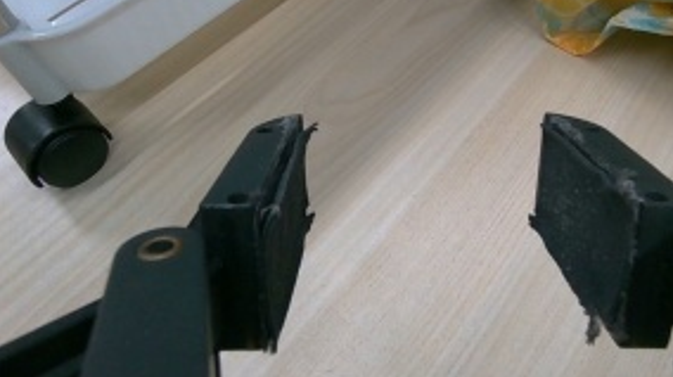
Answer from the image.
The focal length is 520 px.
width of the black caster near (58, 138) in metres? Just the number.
0.034

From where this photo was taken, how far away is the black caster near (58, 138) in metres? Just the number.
0.217

